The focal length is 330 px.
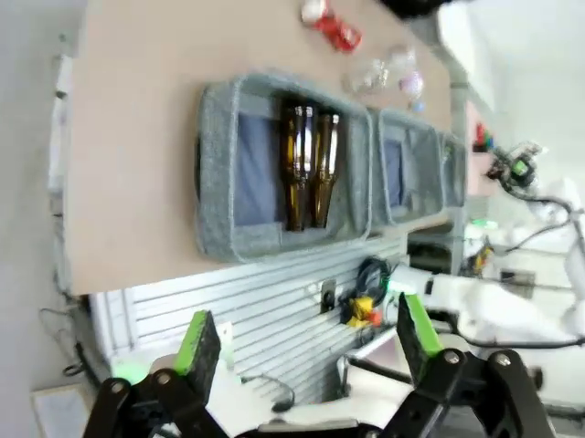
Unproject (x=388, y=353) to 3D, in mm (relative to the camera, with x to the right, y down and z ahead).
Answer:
(320, 436, 1027)

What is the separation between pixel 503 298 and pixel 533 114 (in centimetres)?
288.4

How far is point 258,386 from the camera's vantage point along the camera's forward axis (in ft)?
2.25

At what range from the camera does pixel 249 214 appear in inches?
17.84

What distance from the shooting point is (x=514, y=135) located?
280.3 cm

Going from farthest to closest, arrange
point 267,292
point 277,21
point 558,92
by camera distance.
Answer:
point 558,92, point 267,292, point 277,21

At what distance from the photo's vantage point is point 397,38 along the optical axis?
76.7 cm

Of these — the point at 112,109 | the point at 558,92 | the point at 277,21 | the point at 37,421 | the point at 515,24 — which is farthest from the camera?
the point at 558,92

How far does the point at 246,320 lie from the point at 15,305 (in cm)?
92.6

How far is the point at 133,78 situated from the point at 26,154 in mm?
940

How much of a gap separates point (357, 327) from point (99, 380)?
67.9 centimetres

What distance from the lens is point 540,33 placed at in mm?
1946

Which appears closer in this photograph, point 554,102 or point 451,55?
point 451,55

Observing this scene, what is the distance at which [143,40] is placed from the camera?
1.036 ft

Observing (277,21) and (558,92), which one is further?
(558,92)

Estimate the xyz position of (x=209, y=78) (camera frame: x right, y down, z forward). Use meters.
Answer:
(-0.106, -0.186, 0.389)

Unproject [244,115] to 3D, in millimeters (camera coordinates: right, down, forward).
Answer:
(-64, -144, 422)

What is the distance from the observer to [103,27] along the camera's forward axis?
0.909 ft

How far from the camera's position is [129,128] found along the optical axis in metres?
0.32

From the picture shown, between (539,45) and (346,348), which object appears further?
(539,45)

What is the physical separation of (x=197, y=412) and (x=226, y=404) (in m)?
0.41

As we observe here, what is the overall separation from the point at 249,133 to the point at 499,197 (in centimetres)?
319.5

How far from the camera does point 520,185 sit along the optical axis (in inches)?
33.88
